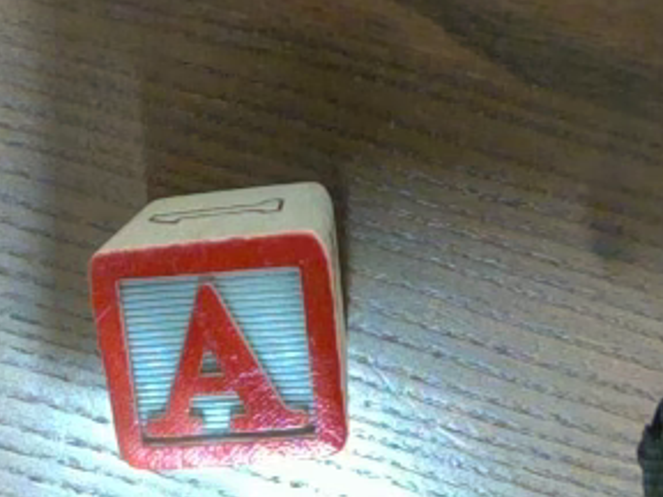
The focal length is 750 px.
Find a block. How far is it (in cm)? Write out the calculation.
Pixel: (217, 286)
Endpoints: (99, 342), (342, 315)
Size in the image = √((342 - 99)² + (342 - 315)²) = 244 px
Actual size ≈ 3.1 cm
Depth = focal length · actual size / size in the image = 750 · 3.1 / 244 = 9.5 cm
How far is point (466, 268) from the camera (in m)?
0.12
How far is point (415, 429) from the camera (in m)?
0.13
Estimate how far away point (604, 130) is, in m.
0.11
